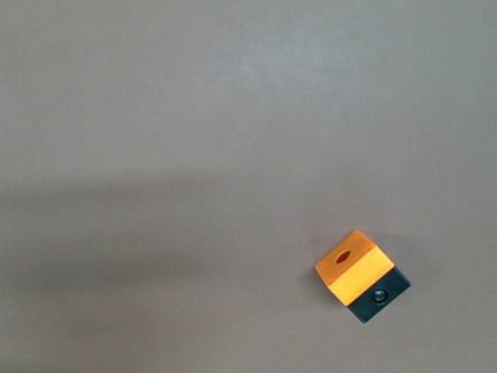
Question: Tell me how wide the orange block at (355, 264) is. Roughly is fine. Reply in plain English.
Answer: The real width of the orange block at (355, 264) is roughly 7 cm.

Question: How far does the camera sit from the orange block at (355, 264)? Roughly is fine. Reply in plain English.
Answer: In camera coordinates, the orange block at (355, 264) has a depth of 49 cm.

